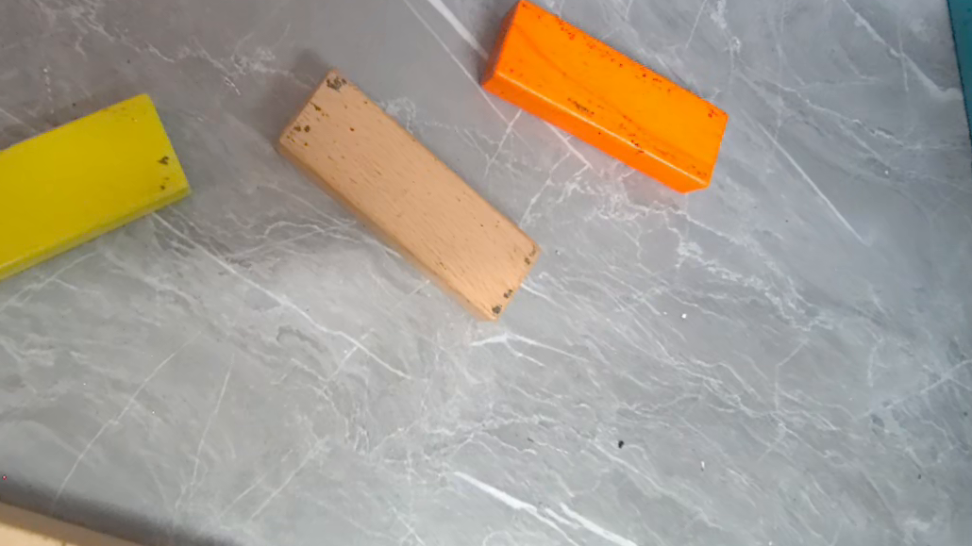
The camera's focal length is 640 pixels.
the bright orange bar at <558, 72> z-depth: 9 in
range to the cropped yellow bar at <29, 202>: 7 in
